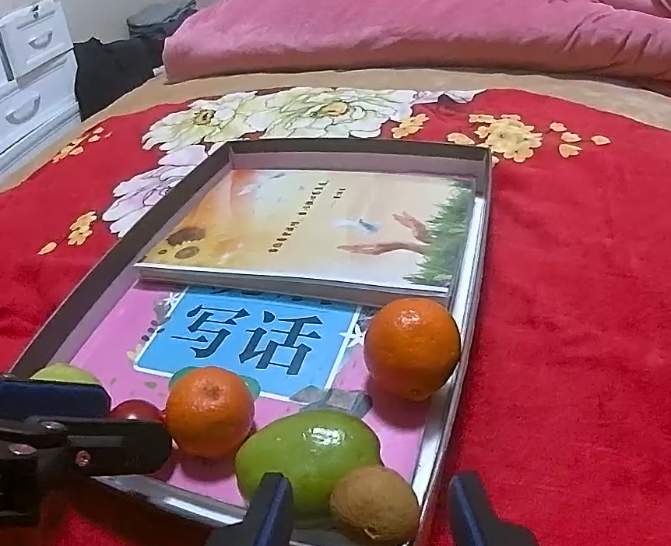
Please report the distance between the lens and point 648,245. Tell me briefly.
10.1 in or so.
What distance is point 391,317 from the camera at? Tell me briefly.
7.8 in from the camera.
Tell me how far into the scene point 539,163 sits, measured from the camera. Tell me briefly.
Looks like 13.8 in.
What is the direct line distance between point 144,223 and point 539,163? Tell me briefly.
Roughly 11.8 in.
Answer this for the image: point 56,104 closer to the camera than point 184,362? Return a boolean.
False
